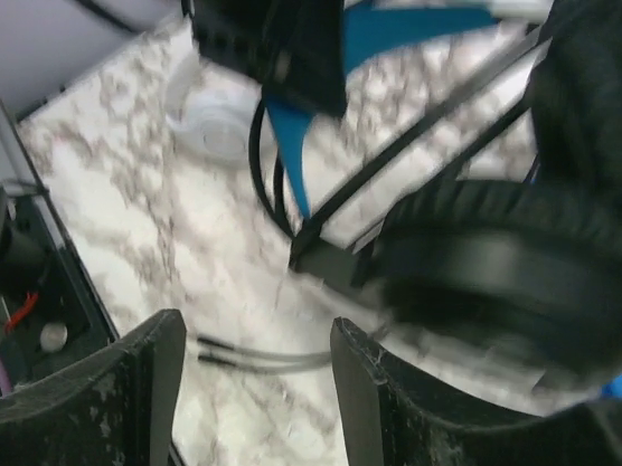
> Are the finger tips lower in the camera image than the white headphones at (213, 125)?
yes
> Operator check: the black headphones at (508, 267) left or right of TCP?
right
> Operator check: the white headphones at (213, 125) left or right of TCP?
left
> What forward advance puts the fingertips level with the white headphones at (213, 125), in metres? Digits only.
0.288
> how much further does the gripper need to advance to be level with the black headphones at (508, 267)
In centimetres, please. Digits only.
0.6
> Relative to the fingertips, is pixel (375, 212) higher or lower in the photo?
higher
